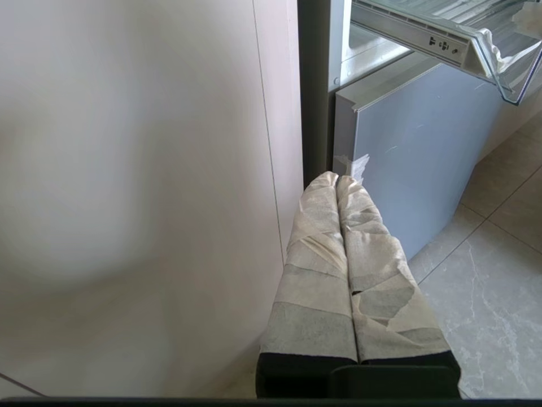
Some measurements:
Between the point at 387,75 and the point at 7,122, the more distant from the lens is the point at 387,75.
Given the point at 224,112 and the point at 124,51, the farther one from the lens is the point at 224,112.
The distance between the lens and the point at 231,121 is 50.1 centimeters.
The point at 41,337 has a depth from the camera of 51.0 centimeters.
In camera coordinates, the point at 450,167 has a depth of 92.8 centimeters.
